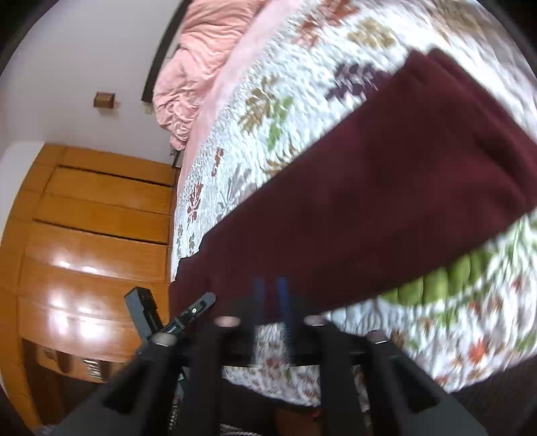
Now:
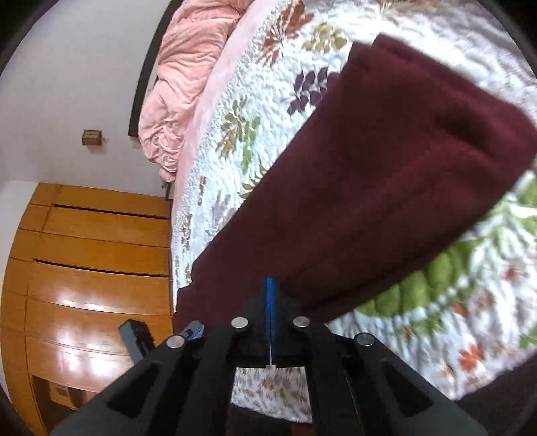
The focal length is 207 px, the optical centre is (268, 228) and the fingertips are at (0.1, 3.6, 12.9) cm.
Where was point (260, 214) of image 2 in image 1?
[285, 198]
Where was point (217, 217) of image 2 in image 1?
[233, 190]
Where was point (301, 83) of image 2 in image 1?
[342, 72]
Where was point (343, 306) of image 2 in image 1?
[365, 294]
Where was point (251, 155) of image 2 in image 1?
[279, 133]
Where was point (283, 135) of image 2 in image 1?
[318, 119]
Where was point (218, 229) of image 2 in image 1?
[234, 204]
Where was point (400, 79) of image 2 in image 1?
[450, 96]
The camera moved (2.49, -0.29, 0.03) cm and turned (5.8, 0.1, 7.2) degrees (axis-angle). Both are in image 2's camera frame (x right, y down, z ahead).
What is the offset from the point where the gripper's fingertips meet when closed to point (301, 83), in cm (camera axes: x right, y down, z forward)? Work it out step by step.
Same point in image 1: (342, 72)
Lens distortion: too large to triangulate
Depth ≈ 19.0 cm
Right of the camera ≈ 3.8 cm
Down from the camera ≈ -16.5 cm
From the fingertips = (right, down, depth) - fingertips = (3.8, -16.5, 19.0) - (0.1, 3.6, 12.9) = (3.7, -20.1, 6.1) cm
Between the fingers? no
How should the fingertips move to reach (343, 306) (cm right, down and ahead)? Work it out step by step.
Same point in image 1: (365, 294)
Lens distortion: too large to triangulate
Depth ≈ 11.8 cm
Right of the camera ≈ 4.8 cm
Down from the camera ≈ 4.9 cm
From the fingertips = (right, down, depth) - fingertips = (4.8, 4.9, 11.8) - (0.1, 3.6, 12.9) = (4.7, 1.3, -1.1) cm
Between the fingers? maybe
